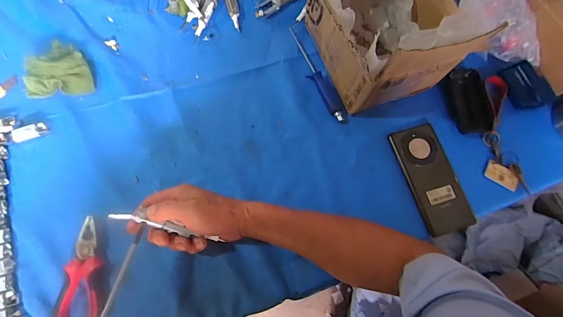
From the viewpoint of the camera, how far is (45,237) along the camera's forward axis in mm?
421

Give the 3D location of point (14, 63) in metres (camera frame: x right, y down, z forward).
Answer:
(-0.424, -0.151, 0.496)

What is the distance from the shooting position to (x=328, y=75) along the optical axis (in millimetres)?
509

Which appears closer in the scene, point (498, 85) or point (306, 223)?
point (306, 223)

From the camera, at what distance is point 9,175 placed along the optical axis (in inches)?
17.39

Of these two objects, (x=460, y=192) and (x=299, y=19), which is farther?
(x=299, y=19)

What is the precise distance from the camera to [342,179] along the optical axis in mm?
466

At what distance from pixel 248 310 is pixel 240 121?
0.877 feet

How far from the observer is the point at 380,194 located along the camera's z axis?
0.46 meters

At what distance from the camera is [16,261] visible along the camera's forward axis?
41.1 cm

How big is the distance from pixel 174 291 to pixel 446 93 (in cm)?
50.3

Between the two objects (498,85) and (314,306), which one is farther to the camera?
(314,306)

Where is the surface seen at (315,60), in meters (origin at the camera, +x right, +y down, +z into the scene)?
(0.056, -0.164, 0.521)

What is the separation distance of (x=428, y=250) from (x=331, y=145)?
0.20m

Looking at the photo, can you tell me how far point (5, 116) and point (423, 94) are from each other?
0.65 metres

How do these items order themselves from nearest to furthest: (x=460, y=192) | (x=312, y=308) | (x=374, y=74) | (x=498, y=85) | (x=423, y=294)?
(x=423, y=294) < (x=374, y=74) < (x=460, y=192) < (x=498, y=85) < (x=312, y=308)

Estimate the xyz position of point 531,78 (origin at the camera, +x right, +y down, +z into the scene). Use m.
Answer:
(0.391, -0.126, 0.490)

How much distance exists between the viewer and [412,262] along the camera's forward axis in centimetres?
35.7

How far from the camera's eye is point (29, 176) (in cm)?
44.4

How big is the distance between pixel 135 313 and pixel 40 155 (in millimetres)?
267

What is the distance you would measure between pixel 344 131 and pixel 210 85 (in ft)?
0.74

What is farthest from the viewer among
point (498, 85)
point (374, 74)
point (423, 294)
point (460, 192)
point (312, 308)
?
point (312, 308)

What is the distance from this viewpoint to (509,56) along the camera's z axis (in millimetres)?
511
